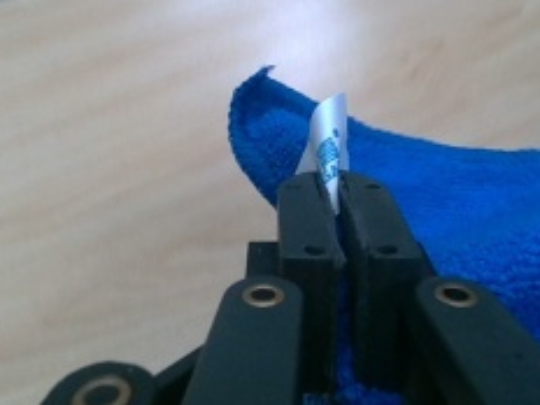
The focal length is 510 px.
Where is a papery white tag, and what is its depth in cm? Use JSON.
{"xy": [324, 157], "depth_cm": 12.5}
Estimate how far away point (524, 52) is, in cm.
29.4
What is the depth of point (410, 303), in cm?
7.3
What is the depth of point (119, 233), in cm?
21.0
